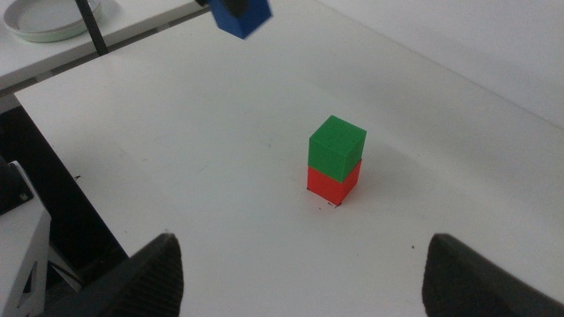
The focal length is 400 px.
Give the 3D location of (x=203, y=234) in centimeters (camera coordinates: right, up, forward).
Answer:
(-9.0, -9.2, 49.3)

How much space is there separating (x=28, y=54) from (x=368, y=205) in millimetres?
668

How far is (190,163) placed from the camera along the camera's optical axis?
569mm

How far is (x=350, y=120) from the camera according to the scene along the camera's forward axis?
2.067 ft

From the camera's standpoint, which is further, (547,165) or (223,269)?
(547,165)

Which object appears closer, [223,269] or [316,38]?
[223,269]

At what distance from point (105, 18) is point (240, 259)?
0.619m

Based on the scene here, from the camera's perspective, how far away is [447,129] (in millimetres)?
618

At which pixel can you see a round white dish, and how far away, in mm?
(53, 18), 808 mm

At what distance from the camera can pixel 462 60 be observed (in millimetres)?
669

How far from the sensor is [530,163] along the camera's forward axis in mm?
574

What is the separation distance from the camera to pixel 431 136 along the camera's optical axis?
1.992ft

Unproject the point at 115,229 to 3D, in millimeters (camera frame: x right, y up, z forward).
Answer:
(-200, -86, 500)

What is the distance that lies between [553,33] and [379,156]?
0.286m

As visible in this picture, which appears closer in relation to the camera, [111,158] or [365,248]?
[365,248]

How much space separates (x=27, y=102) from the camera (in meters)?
0.657

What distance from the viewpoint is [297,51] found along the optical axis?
75.1cm

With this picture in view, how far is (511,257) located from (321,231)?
225 mm
